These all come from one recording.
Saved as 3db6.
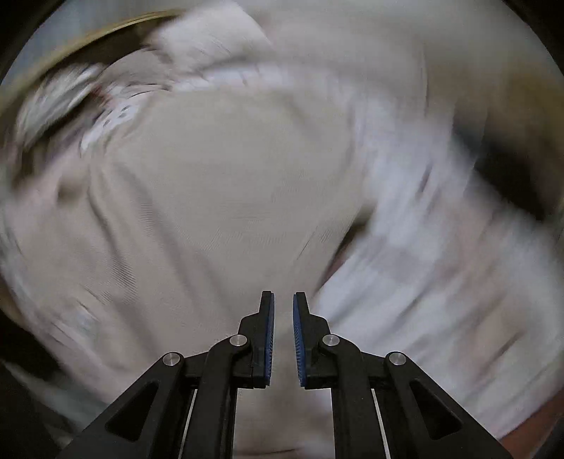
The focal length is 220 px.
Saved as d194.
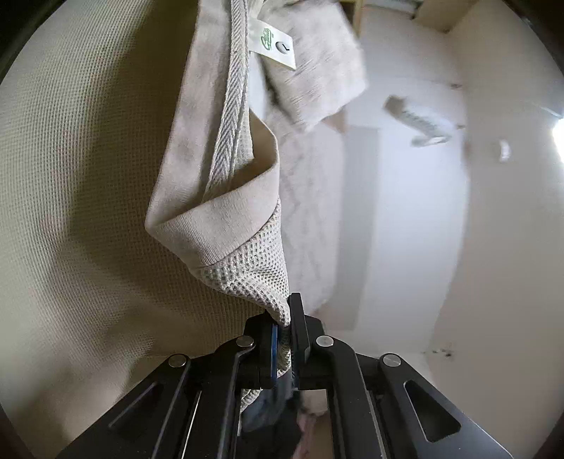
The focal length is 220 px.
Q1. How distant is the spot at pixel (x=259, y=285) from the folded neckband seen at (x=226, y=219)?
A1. In the real scene, the folded neckband seen at (x=226, y=219) and the spot at pixel (x=259, y=285) are separated by 0.028 m, point to point.

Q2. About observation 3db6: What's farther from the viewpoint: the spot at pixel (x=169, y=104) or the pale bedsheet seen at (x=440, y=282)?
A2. When the spot at pixel (x=169, y=104) and the pale bedsheet seen at (x=440, y=282) are compared by camera distance, the farther is the spot at pixel (x=169, y=104).

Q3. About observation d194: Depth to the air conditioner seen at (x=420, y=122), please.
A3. From where the picture was taken, the air conditioner seen at (x=420, y=122) is about 0.770 m away.

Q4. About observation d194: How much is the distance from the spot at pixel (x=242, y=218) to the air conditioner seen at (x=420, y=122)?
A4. The air conditioner seen at (x=420, y=122) lies at a distance from the spot at pixel (x=242, y=218) of about 1.113 m.

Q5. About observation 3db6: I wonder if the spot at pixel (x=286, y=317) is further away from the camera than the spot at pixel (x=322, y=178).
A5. Nope

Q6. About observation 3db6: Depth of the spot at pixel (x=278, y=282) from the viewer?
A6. The estimated depth of the spot at pixel (x=278, y=282) from the camera is 0.208 m.

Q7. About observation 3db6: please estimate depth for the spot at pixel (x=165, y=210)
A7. Along the camera's viewing axis, the spot at pixel (x=165, y=210) is 0.239 m out.

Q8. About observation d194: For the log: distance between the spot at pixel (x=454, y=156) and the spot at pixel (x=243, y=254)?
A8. The spot at pixel (x=243, y=254) lies at a distance from the spot at pixel (x=454, y=156) of about 1.254 m.

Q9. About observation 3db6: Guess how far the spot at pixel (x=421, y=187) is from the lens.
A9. Seen from the camera, the spot at pixel (x=421, y=187) lies at a depth of 0.315 m.

